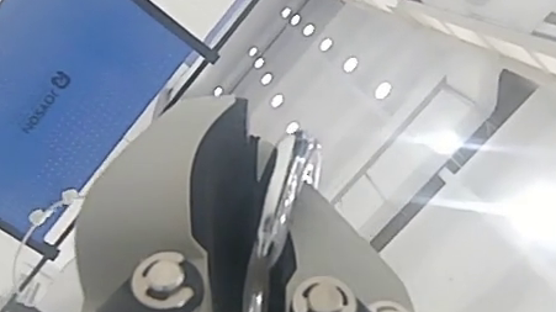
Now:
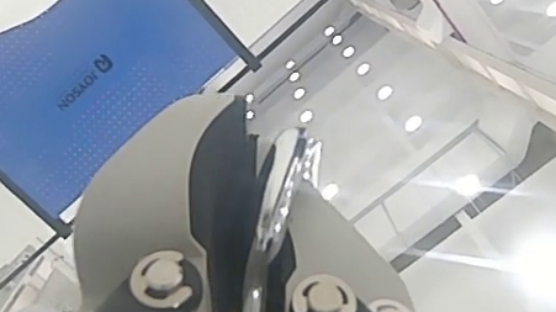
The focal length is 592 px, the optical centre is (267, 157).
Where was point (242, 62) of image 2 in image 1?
[199, 56]
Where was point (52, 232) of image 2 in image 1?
[39, 256]
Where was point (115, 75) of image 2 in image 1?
[74, 90]
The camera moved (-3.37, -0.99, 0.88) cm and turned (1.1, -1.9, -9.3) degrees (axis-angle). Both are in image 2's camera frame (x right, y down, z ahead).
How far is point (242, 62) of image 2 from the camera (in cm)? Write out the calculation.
Match in image 1: (199, 56)
Lens distortion: small
With the camera's turn undone = (199, 56) rotated by (-1.1, 1.9, 9.3) degrees = (235, 60)
Disparity in x = 235 − 242 = -7 px, too small to triangulate
Depth by eye ≈ 311.8 cm
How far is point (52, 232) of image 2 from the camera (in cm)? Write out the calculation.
Match in image 1: (39, 256)
Lens distortion: small
With the camera's turn undone = (39, 256) rotated by (-1.1, 1.9, 9.3) degrees = (47, 230)
Disparity in x = 47 − 52 = -5 px, too small to triangulate
Depth by eye ≈ 355.6 cm
